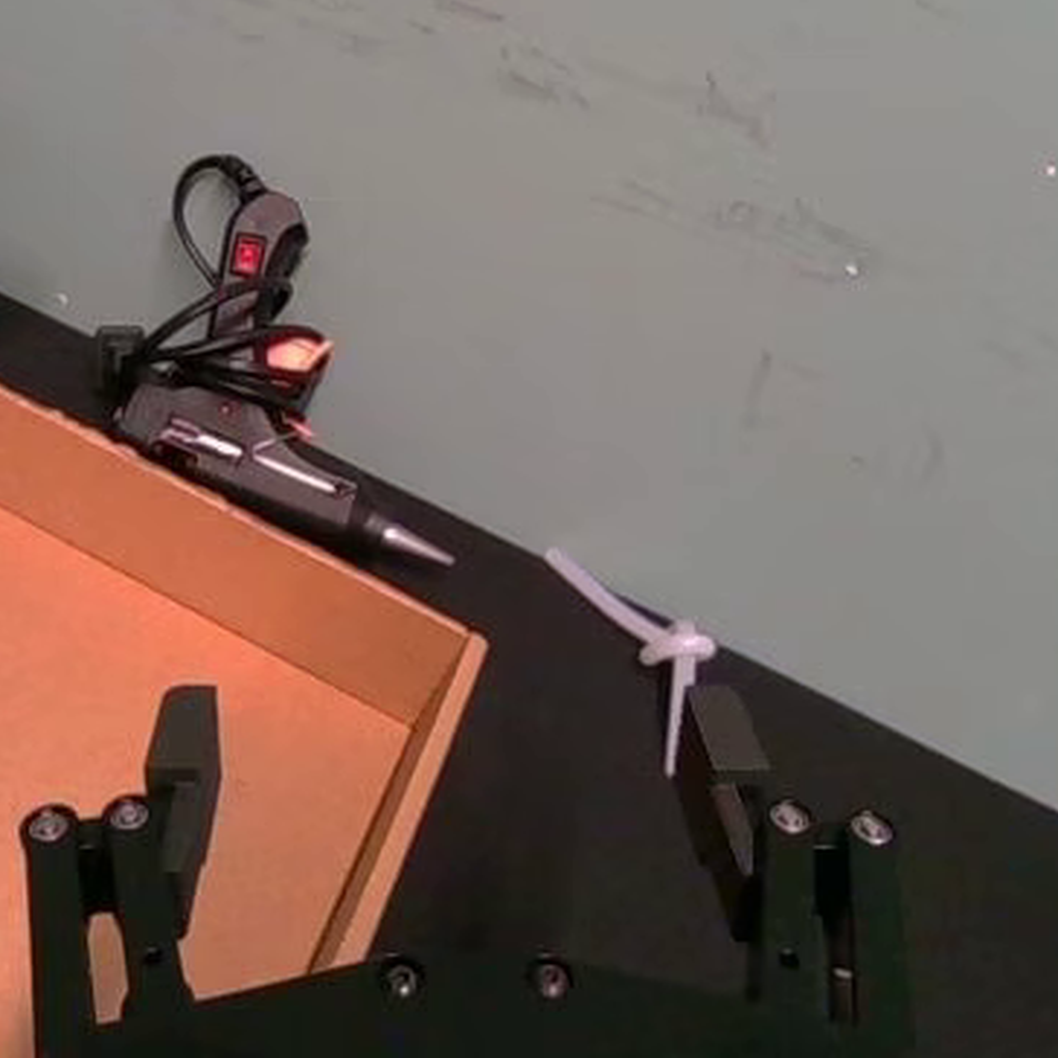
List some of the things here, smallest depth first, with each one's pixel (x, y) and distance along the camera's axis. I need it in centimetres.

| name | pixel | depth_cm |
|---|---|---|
| white zip tie | [681, 643] | 39.0 |
| black glue gun | [216, 393] | 39.3 |

